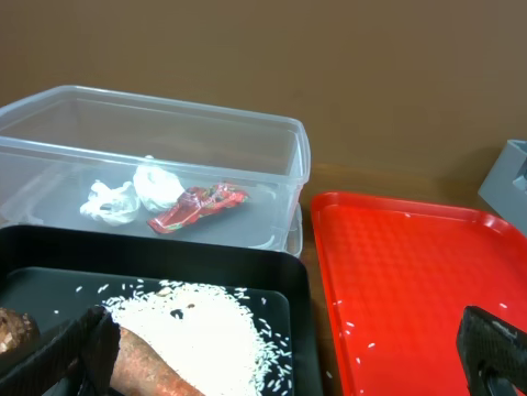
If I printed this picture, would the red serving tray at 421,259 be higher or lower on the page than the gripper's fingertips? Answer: In the picture, the red serving tray at 421,259 appears higher than the gripper's fingertips.
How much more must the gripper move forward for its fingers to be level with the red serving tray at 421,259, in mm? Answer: 277 mm or so.
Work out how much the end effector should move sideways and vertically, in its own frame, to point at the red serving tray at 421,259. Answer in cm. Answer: Go 15.7 cm right and 17.7 cm down.
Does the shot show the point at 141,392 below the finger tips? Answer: Yes.
